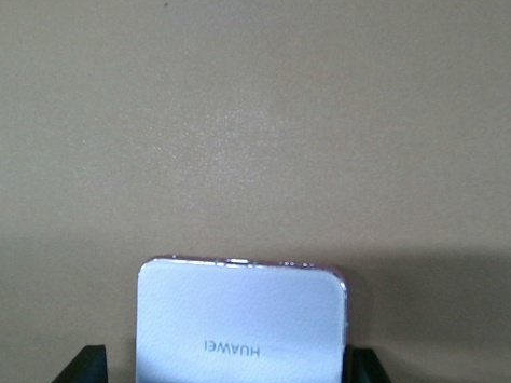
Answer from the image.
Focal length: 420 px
- How far is the phone seen at (238,372) laterally from where the fingertips are (cm)?
- 0.3 cm right
